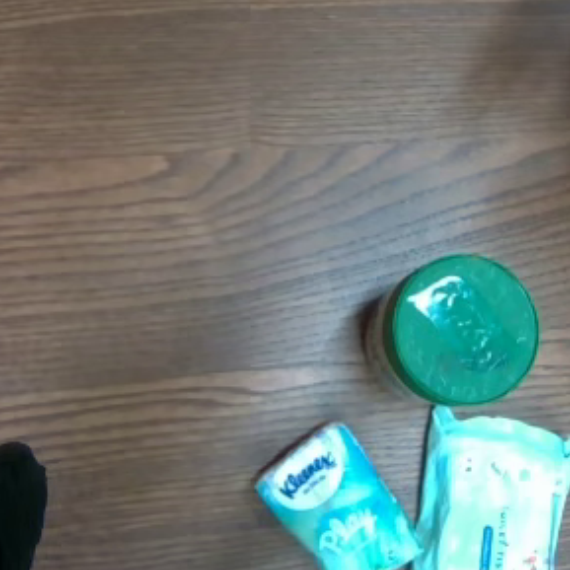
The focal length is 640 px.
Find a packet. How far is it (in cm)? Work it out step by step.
Pixel: (498, 460)
Edges: (423, 506), (559, 525)
Span in pixels = √((559 − 423)² + (525 − 506)²) = 137 px
Physical span ≈ 6.8 cm
Distance = focal length × physical span / span in pixels = 640 × 6.8 / 137 = 31.8 cm
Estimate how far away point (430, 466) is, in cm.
33.1
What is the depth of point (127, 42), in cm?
36.4
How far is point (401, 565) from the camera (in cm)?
30.0
